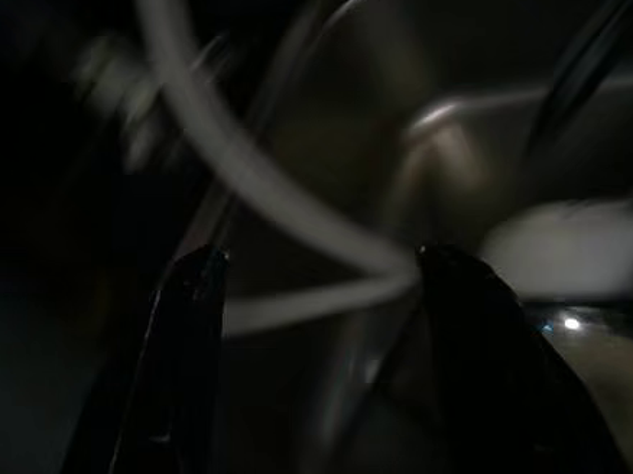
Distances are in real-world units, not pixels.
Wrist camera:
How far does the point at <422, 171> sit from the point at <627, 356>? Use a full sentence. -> The point at <422, 171> lies at a distance from the point at <627, 356> of about 0.267 m.
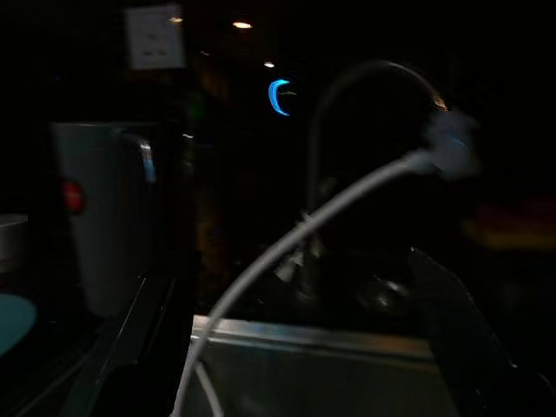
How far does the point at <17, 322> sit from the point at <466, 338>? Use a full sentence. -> The point at <17, 322> lies at a distance from the point at <466, 338> of about 0.472 m.
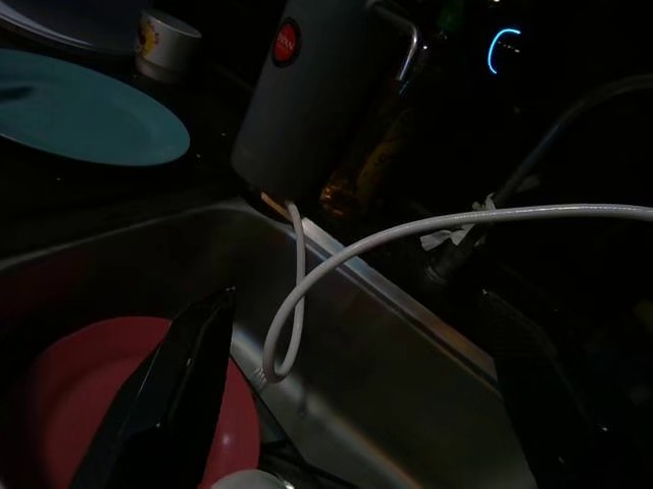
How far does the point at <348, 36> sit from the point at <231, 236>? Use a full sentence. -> The point at <348, 36> lies at a distance from the point at <231, 236> of about 0.252 m.
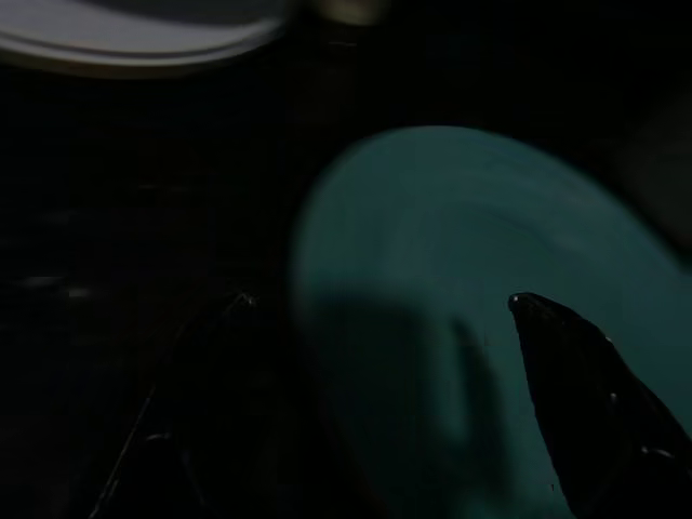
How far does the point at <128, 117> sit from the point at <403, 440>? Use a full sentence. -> The point at <128, 117> lies at a distance from the point at <403, 440> of about 0.156 m.
